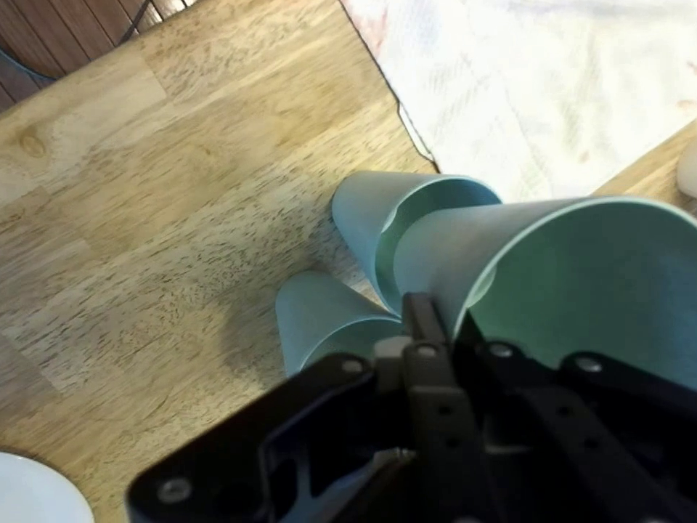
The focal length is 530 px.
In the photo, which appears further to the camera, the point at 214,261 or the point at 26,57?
the point at 26,57

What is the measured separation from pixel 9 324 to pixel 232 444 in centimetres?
33.4

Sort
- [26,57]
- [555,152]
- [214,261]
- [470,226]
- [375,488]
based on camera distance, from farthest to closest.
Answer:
[26,57], [555,152], [214,261], [470,226], [375,488]

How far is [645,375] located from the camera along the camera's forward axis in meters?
0.117

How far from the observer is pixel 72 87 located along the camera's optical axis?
12.84 inches

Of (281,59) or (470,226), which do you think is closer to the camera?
(470,226)

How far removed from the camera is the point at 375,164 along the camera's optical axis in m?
0.405

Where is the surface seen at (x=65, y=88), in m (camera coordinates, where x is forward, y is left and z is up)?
(0.325, 0.174, 0.107)

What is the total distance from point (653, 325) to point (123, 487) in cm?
40.3

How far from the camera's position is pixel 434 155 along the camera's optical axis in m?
0.414

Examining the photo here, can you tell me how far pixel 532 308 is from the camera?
0.782ft

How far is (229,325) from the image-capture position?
0.407 metres

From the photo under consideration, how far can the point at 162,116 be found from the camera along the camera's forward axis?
1.135 ft

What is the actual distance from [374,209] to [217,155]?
0.448 feet

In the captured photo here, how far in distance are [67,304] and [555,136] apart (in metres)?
0.396

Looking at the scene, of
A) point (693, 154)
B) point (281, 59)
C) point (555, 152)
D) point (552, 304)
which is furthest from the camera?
point (693, 154)

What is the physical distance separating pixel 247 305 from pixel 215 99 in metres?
0.151

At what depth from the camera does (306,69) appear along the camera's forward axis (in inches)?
14.42

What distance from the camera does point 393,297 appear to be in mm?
263

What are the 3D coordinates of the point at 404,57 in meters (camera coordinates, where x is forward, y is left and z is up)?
(0.383, -0.040, 0.146)

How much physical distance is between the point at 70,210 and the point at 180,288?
0.089 m

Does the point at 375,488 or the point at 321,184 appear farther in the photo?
the point at 321,184

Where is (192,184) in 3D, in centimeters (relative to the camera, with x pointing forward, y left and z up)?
(36.6, 10.8, 5.3)
